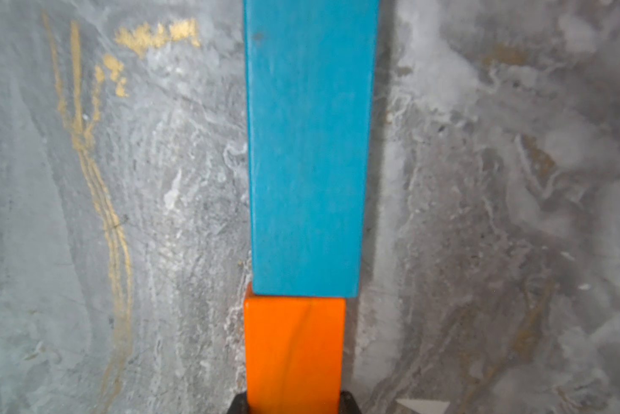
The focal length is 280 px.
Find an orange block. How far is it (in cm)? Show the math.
Location: (292, 328)
Opposite edges: (247, 396), (338, 401)
Size in pixels = √((338 - 247)² + (401 - 396)²) = 91 px
Real size ≈ 2.9 cm
Depth = focal length × real size / size in pixels = 280 × 2.9 / 91 = 8.9 cm
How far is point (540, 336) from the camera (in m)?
0.09
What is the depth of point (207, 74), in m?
0.08
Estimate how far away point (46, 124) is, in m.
0.09
